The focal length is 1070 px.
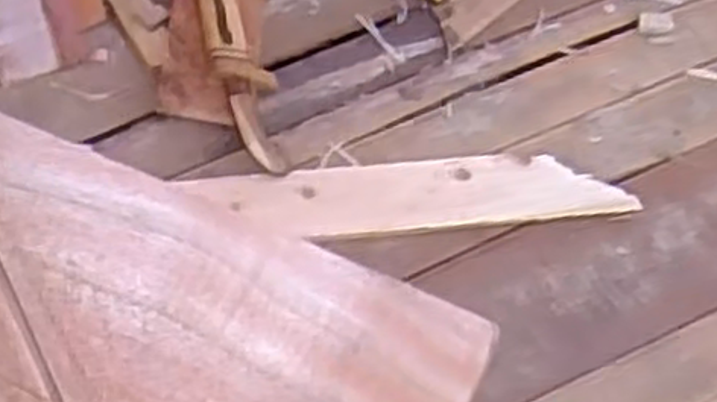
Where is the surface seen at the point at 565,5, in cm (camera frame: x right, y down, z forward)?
(29.0, -28.1, 165.1)

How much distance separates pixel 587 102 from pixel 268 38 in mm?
450

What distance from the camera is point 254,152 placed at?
138.8 centimetres

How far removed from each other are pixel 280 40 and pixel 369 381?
1.082 m

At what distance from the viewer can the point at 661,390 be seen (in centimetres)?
140.1

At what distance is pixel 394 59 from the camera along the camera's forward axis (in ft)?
5.082

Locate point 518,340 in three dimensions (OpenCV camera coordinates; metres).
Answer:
(0.192, 0.173, 1.370)

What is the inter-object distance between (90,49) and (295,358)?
3.499 ft

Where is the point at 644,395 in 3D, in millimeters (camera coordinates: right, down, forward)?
(345, 241, 1393)

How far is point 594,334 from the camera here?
1408 millimetres

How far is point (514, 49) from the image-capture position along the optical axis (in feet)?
5.234

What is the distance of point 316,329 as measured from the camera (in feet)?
1.608

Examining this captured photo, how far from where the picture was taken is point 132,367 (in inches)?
18.12

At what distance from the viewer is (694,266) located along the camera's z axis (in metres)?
1.487

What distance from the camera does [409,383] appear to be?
489 millimetres
